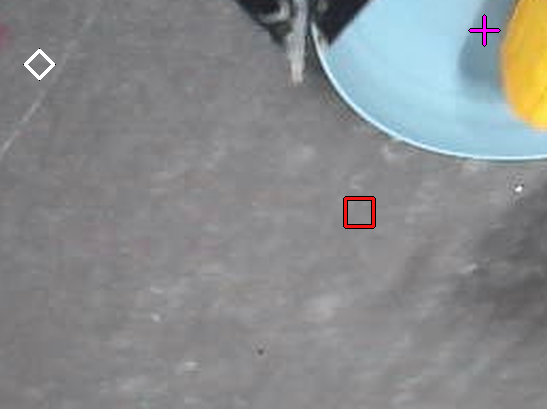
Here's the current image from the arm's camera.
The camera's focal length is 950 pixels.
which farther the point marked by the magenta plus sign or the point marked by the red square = the point marked by the red square
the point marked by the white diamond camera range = 30.7 centimeters
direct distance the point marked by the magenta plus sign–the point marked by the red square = 11.7 centimeters
